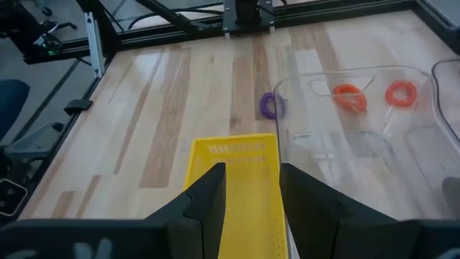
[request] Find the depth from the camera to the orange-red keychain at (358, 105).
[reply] 37.2 cm.
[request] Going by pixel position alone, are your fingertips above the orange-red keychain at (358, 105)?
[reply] No.
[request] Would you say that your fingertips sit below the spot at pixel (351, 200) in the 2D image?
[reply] No.
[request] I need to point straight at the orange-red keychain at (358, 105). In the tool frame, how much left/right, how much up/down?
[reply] 19.2 cm right; 3.6 cm down.
